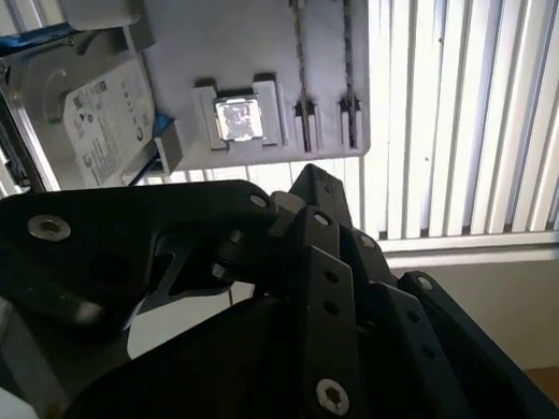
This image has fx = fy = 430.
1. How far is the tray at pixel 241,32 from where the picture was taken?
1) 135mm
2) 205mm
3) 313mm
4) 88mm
3
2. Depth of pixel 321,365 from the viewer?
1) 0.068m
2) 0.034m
1
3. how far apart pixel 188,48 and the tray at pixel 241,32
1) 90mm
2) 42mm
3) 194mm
2
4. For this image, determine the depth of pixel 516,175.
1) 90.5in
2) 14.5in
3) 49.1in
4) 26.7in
2
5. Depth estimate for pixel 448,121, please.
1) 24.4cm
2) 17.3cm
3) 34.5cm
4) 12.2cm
3
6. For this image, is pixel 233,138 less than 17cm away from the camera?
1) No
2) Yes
1
